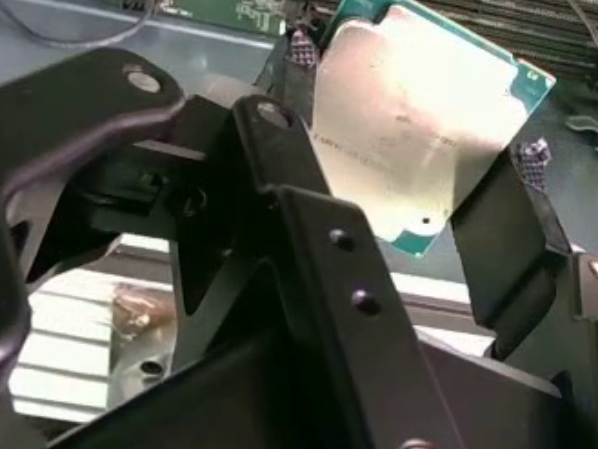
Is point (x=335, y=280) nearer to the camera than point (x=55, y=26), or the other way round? Point (x=335, y=280)
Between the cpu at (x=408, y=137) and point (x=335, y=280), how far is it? About 0.076m
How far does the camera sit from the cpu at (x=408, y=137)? About 0.152m
